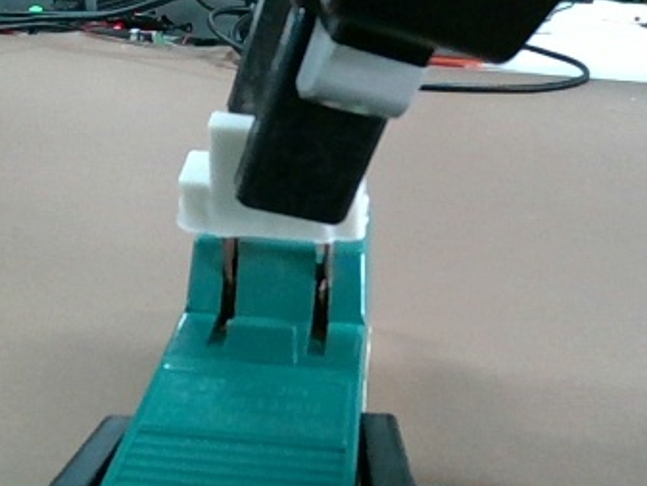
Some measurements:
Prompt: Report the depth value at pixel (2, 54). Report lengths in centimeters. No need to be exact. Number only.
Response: 57

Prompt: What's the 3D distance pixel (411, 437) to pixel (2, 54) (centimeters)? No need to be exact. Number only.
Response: 51

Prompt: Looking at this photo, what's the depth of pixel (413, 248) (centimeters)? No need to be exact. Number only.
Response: 29

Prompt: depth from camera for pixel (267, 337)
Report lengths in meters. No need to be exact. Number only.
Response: 0.16

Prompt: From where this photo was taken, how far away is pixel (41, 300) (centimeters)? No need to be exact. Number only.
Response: 24

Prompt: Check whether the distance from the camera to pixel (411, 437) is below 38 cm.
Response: Yes

